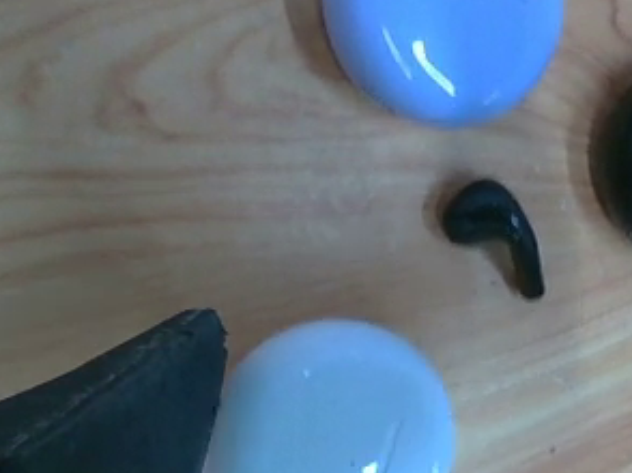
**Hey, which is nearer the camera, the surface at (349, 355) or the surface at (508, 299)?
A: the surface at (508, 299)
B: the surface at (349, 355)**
B

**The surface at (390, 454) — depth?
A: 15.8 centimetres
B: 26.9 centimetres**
A

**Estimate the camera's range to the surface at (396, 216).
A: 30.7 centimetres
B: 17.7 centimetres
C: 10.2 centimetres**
B

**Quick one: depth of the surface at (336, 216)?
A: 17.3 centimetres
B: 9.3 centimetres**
A

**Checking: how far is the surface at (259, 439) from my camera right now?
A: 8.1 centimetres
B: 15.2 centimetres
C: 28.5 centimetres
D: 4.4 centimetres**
B

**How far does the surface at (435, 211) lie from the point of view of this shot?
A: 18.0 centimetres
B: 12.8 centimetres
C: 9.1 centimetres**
A

